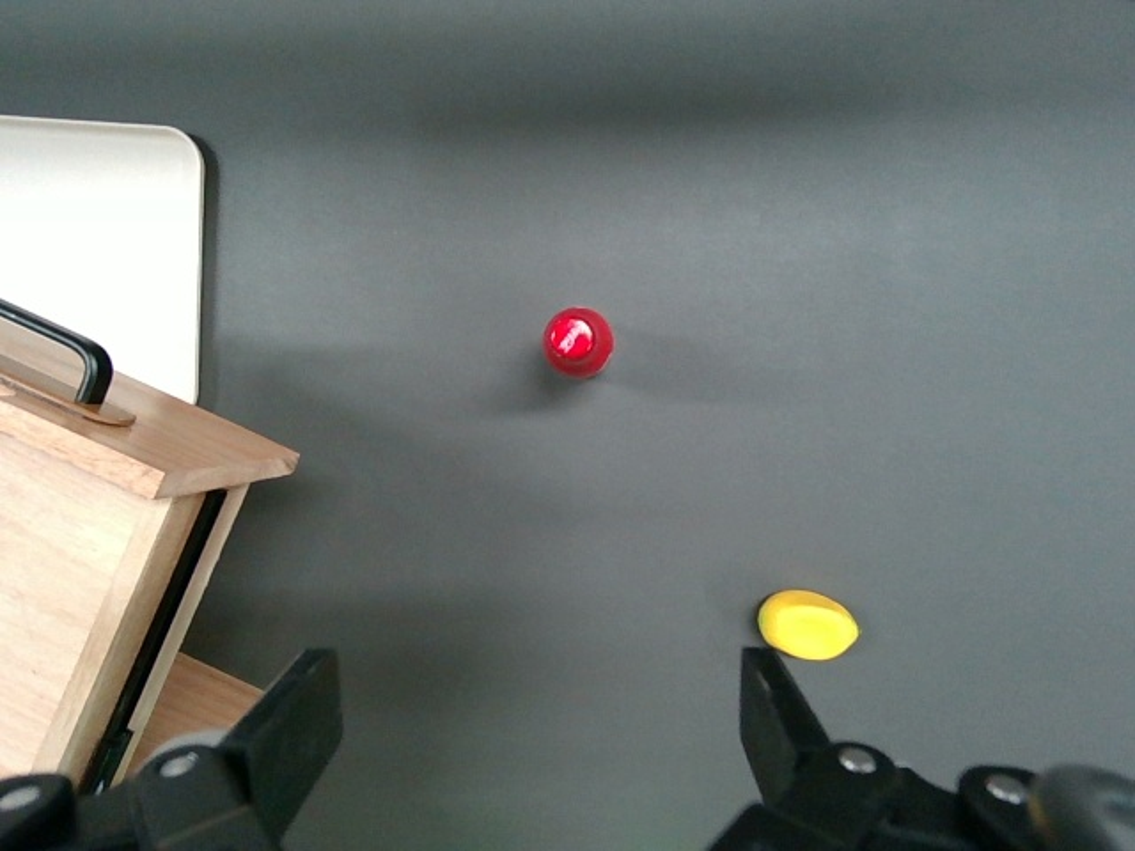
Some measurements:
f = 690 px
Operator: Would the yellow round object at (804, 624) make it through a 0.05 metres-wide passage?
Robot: No
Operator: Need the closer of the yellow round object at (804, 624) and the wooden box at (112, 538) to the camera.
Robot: wooden box
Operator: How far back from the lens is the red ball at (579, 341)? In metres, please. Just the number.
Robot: 0.448
